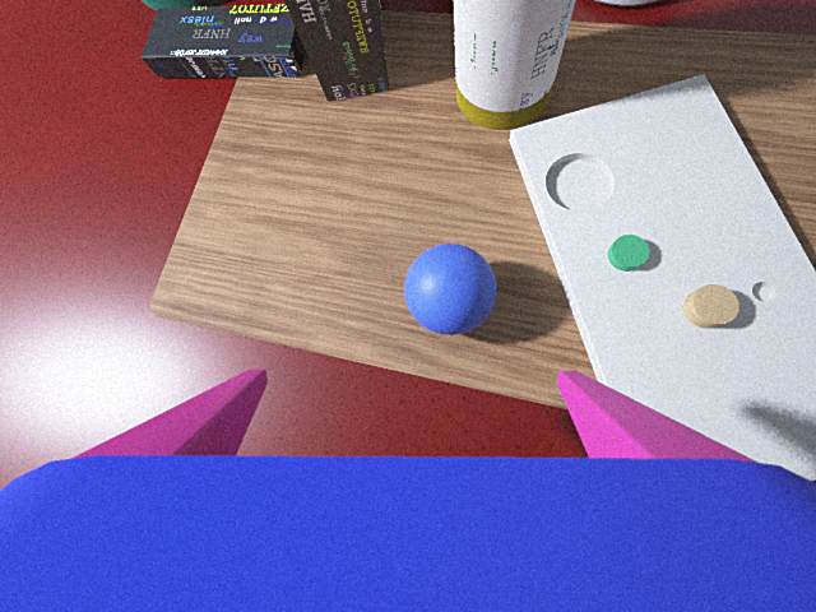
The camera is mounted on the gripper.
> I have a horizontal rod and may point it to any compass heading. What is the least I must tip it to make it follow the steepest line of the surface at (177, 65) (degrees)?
90
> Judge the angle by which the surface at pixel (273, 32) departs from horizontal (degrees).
0
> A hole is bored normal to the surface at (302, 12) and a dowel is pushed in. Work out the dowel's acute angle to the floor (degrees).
0
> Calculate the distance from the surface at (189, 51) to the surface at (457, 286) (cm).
23.8
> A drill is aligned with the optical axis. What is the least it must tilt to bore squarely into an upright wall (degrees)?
73
